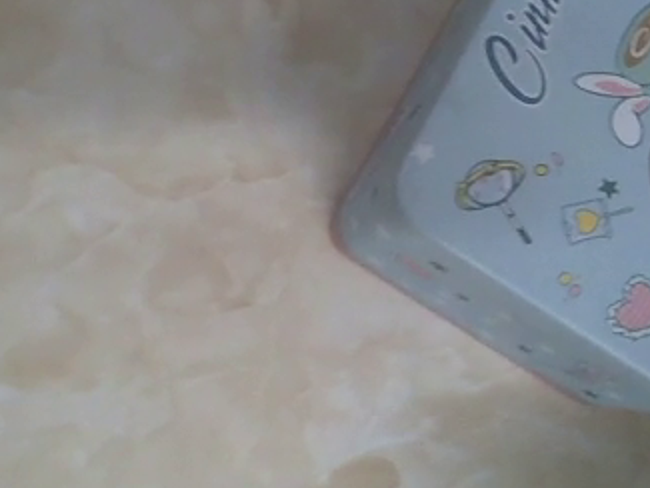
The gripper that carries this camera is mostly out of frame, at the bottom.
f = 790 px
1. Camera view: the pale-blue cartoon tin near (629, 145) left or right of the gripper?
right
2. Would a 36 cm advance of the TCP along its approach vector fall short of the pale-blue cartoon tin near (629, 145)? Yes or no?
no
